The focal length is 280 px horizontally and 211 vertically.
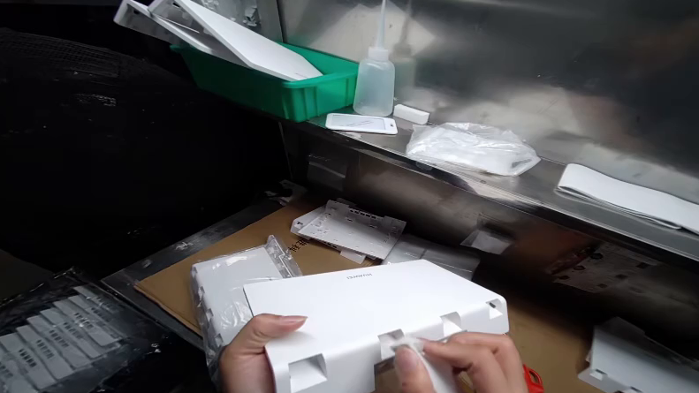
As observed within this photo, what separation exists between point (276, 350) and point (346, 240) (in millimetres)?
494

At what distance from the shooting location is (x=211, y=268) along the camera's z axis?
1.915ft

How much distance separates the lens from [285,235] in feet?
2.395

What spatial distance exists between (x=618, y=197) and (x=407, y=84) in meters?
0.410

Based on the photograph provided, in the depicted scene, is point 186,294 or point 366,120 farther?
point 186,294

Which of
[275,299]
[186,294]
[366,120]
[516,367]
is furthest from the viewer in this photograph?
[186,294]

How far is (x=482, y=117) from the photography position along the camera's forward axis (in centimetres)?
43.2

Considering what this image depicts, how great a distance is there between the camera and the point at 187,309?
1.883ft

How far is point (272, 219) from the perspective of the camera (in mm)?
795

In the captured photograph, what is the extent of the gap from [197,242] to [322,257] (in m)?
0.317

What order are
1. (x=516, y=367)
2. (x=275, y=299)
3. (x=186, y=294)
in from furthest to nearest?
1. (x=186, y=294)
2. (x=275, y=299)
3. (x=516, y=367)

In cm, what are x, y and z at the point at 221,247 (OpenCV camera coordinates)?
(-30.2, 16.6, 71.1)

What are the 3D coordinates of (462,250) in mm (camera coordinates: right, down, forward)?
(279, 177, 632)

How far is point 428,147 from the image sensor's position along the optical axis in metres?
0.385

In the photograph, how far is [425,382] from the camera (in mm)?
143

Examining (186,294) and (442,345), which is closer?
(442,345)

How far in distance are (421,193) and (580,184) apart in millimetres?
472

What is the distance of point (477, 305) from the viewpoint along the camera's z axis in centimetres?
23.3

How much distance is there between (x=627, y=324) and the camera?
0.464 meters

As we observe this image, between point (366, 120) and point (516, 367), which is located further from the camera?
point (366, 120)

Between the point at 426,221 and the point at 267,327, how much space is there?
606 millimetres

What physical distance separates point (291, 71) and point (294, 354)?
1.461ft

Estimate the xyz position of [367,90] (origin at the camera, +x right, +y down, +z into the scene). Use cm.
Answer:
(3.4, -22.1, 48.3)
